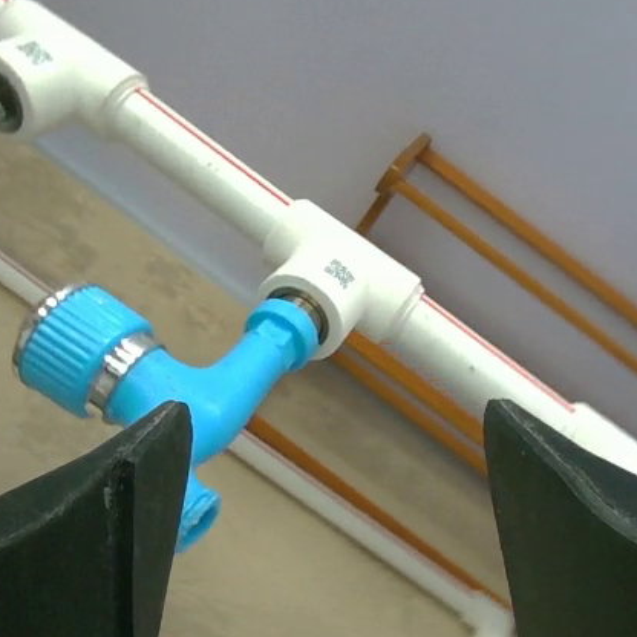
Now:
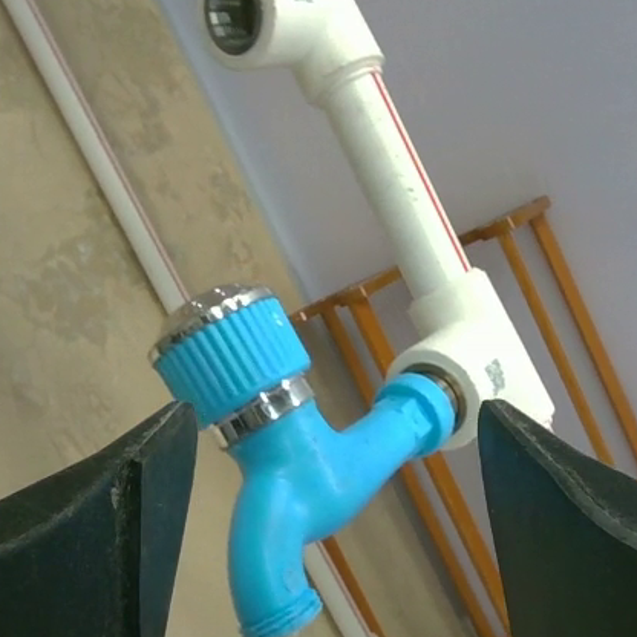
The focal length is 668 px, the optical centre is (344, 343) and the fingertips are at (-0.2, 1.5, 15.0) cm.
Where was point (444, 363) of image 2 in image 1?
[289, 281]
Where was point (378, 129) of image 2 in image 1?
[161, 131]
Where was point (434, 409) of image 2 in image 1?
[288, 320]
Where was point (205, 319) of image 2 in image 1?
[36, 321]
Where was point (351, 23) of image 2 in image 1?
[99, 61]
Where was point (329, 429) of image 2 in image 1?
[186, 367]
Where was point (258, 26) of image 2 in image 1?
[18, 99]
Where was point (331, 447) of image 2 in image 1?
[191, 380]
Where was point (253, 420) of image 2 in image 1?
[108, 382]
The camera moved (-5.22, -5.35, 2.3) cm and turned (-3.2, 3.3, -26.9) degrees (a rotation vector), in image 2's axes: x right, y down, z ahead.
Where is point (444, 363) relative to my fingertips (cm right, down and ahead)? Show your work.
In image 1: (289, 281)
Lens distortion: small
With the camera's turn undone = (289, 281) rotated by (3.2, -3.3, 26.9) degrees = (294, 217)
Disparity in x = 294 − 444 = -150 px
Pixels from centre = 294 − 344 = -50 px
Depth = (focal length × move right − pixels from centre × move ahead) ÷ disparity = (668 × (-5.22) − (-50) × 2.3) ÷ (-150) = (-3486.96 − (-115)) ÷ (-150) = -3371.96 ÷ (-150) = 22.5 cm
Right of the camera = (x − centre x) × depth ÷ focal length = (444 − 344) × 22.5 ÷ 668 = 3.4 cm
Down from the camera = (y − centre y) × depth ÷ focal length = (363 − 343) × 22.5 ÷ 668 = 0.7 cm
From the fingertips = (right, down, depth) − fingertips = (3.4, 0.7, 22.5) − (-0.2, 1.5, 15.0) = (3.6, -0.8, 7.5) cm
Between the fingers? no
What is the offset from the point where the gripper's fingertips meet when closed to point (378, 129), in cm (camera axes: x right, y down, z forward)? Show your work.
In image 1: (161, 131)
Lens distortion: small
With the camera's turn undone = (161, 131) rotated by (3.2, -3.3, 26.9) degrees = (245, 16)
Disparity in x = 245 − 378 = -133 px
Pixels from centre = 245 − 344 = -99 px
Depth = (focal length × move right − pixels from centre × move ahead) ÷ disparity = (668 × (-5.22) − (-99) × 2.3) ÷ (-133) = (-3486.96 − (-227.7)) ÷ (-133) = -3259.26 ÷ (-133) = 24.5 cm
Right of the camera = (x − centre x) × depth ÷ focal length = (378 − 344) × 24.5 ÷ 668 = 1.2 cm
Down from the camera = (y − centre y) × depth ÷ focal length = (129 − 343) × 24.5 ÷ 668 = -7.8 cm
From the fingertips = (right, down, depth) − fingertips = (1.2, -7.8, 24.5) − (-0.2, 1.5, 15.0) = (1.4, -9.3, 9.5) cm
Between the fingers? no
